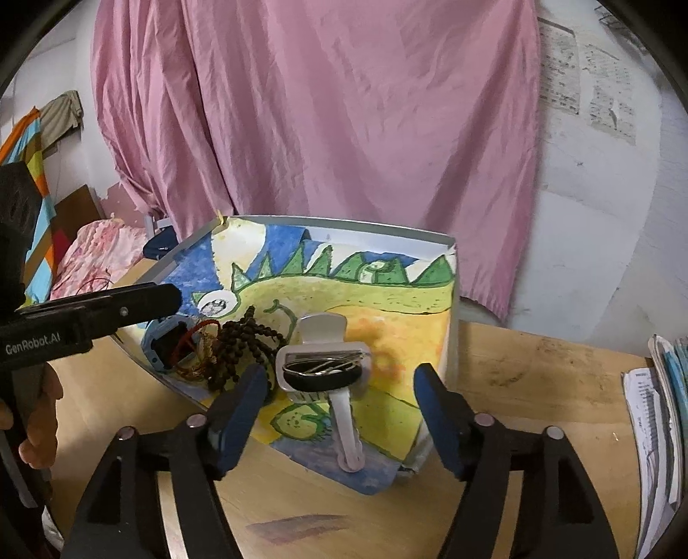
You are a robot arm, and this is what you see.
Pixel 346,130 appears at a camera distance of 60.9 cm.
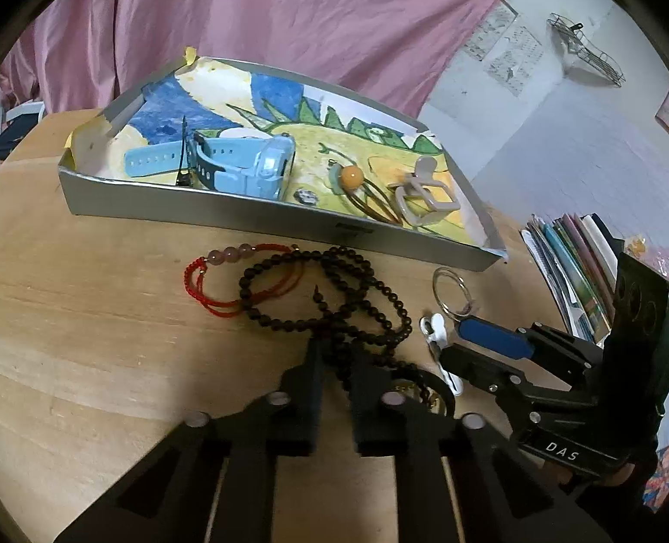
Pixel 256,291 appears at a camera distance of 13.3 cm.
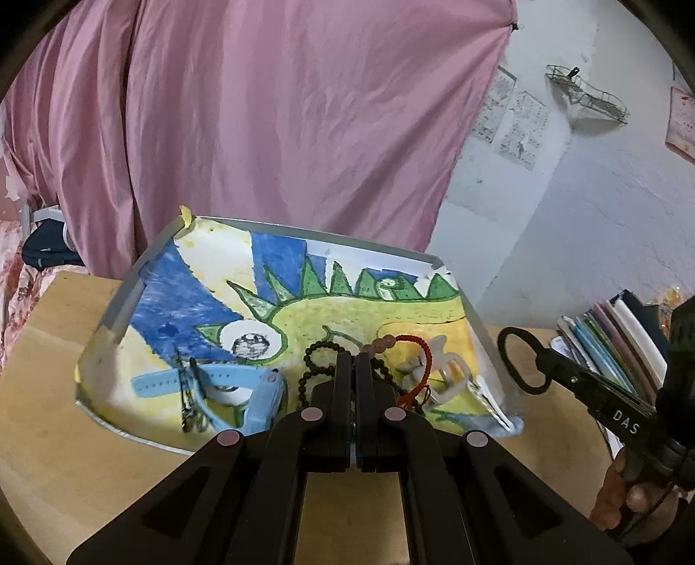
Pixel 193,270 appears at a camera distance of 24.7 cm.
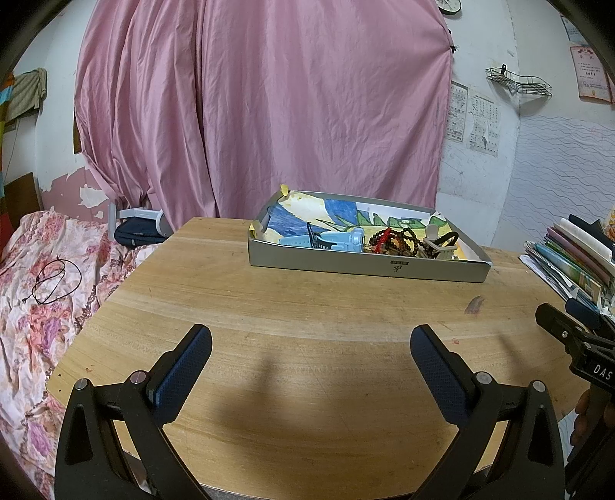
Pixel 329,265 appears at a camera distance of 28.0 cm.
